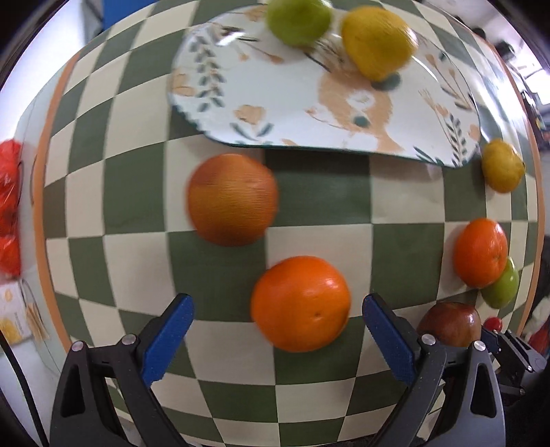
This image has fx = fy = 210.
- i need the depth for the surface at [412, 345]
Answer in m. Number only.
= 0.06
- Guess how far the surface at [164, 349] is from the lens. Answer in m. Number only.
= 0.07
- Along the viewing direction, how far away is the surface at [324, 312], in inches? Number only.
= 4
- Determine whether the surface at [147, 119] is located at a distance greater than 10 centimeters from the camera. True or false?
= True.
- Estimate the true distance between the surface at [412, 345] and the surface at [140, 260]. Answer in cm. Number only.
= 19
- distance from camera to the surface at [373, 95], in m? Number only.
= 0.13
